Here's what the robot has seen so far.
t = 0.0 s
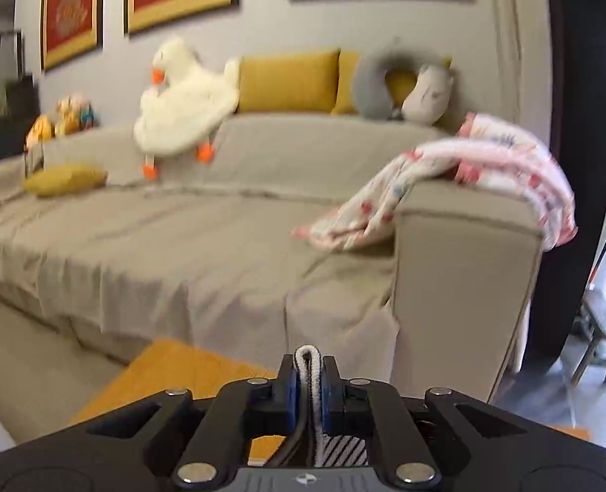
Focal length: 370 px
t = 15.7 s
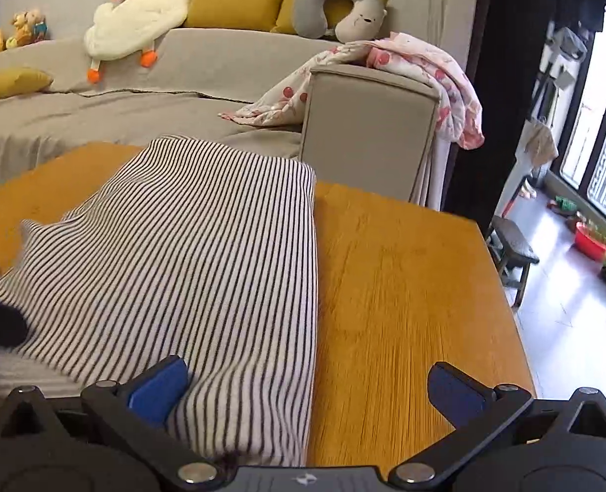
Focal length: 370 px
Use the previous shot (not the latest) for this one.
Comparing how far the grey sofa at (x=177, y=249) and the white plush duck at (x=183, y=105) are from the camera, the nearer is the grey sofa.
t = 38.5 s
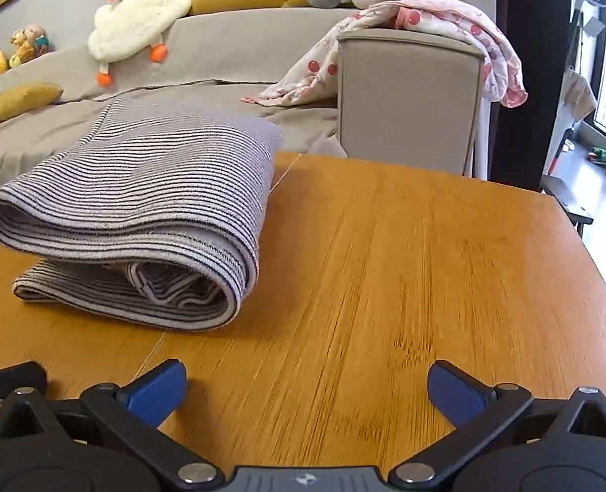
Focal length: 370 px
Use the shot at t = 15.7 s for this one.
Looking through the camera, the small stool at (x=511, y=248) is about 115 centimetres away.
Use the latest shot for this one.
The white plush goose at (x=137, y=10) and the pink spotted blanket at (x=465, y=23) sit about 126 centimetres from each other.
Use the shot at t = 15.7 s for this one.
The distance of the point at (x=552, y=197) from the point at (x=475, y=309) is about 344 centimetres.
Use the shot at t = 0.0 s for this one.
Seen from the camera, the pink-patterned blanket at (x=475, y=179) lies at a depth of 59 centimetres.
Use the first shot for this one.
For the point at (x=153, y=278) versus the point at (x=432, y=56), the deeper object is the point at (x=432, y=56).
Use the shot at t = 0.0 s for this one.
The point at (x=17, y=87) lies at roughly 184 centimetres from the camera.
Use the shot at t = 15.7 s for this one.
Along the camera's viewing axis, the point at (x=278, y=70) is 119 centimetres out.
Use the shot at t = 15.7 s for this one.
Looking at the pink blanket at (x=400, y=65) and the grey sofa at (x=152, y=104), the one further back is the grey sofa.
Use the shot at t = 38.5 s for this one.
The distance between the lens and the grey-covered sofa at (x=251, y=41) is 112 centimetres.
